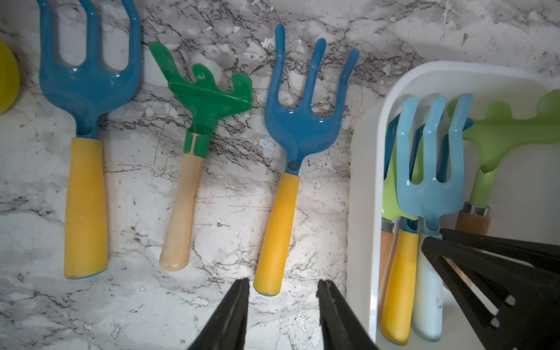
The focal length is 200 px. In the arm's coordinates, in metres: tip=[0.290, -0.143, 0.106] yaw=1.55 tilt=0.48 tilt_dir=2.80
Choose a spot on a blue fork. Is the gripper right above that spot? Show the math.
Blue fork: pixel (306, 134)
Spot straight below the gripper: (267, 236)
Error right in the image ≈ 0.036 m
Error up in the image ≈ 0.086 m
Image right, in the arm's axes = (cos(yaw), sin(yaw)) = (cos(1.55), sin(1.55)) = (0.021, 1.000)
Image up, in the arm's axes = (-sin(yaw), cos(yaw)) = (-1.000, 0.021)
Move = error right × image right + error up × image up = 0.036 × (0.021, 1.000) + 0.086 × (-1.000, 0.021) = (-0.085, 0.038) m
Target = tip + move = (0.290, -0.143) + (-0.085, 0.038) = (0.205, -0.105) m
Length of the move = √((-0.085)² + 0.038²) = 0.093 m
Lined up (within 0.02 m)? 0.093 ≥ 0.02, so no
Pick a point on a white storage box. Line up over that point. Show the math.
White storage box: pixel (485, 78)
Spot straight below the gripper: (267, 236)
Error right in the image ≈ 0.155 m
Error up in the image ≈ 0.117 m
Image right, in the arm's axes = (cos(yaw), sin(yaw)) = (cos(1.55), sin(1.55)) = (0.021, 1.000)
Image up, in the arm's axes = (-sin(yaw), cos(yaw)) = (-1.000, 0.021)
Move = error right × image right + error up × image up = 0.155 × (0.021, 1.000) + 0.117 × (-1.000, 0.021) = (-0.114, 0.157) m
Target = tip + move = (0.290, -0.143) + (-0.114, 0.157) = (0.176, 0.014) m
Length of the move = √((-0.114)² + 0.157²) = 0.194 m
Lined up to begin with (within 0.02 m)? 0.194 ≥ 0.02, so no
